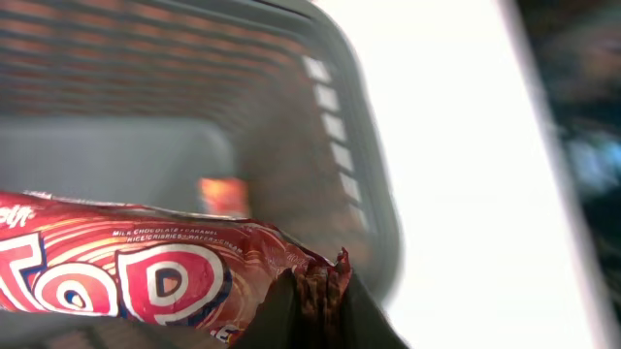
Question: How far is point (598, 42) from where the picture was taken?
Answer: 435 millimeters

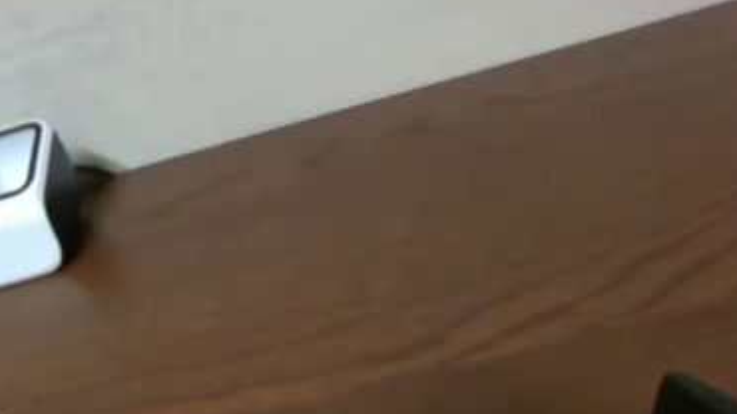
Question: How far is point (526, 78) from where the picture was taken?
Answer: 566 millimeters

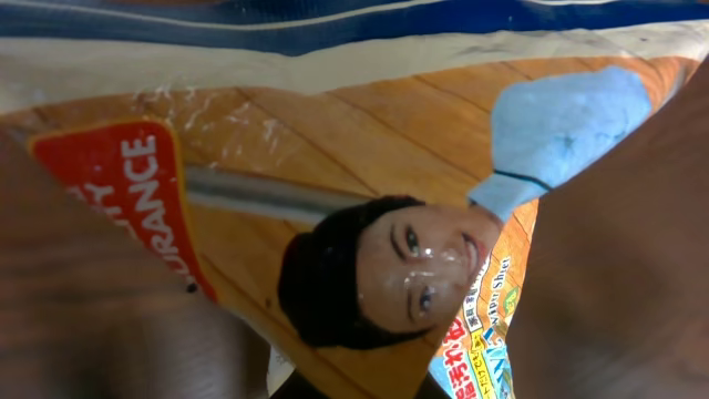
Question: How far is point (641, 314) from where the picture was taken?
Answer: 292 millimeters

